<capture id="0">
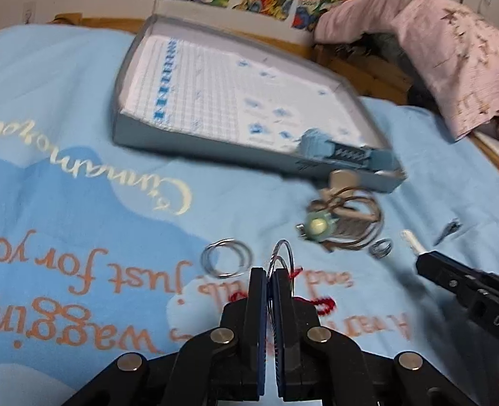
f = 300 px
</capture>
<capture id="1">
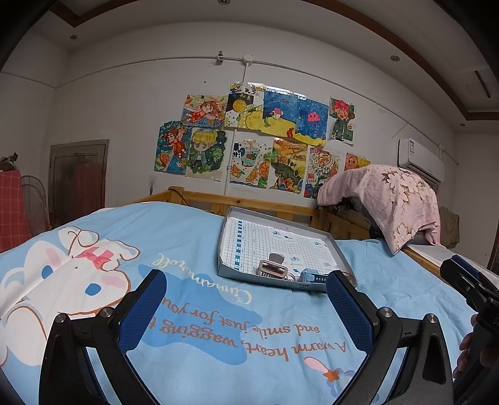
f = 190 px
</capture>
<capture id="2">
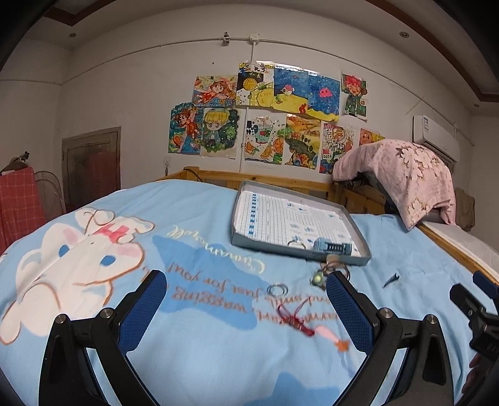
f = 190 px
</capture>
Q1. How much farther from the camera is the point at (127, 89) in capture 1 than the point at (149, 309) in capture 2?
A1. 100.1 cm

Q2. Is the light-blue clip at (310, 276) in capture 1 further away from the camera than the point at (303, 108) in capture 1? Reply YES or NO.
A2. NO

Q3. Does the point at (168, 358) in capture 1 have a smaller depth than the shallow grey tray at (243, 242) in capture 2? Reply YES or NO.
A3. YES

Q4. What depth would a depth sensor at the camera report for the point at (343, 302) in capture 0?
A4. 18.2 cm

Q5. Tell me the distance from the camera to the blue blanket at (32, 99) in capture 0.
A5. 19.3 cm

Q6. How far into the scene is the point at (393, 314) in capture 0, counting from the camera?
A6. 18.4 cm

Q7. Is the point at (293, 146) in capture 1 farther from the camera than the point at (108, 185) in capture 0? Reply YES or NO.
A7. YES

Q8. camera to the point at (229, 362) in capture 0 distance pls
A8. 6.9 cm

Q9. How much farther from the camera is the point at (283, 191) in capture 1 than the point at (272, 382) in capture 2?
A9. 121.0 cm

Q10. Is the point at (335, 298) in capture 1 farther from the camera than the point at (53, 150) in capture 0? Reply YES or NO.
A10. NO

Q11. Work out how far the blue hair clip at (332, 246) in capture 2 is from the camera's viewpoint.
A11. 37.3 cm

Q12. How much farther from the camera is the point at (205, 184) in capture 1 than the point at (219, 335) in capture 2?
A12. 112.1 cm

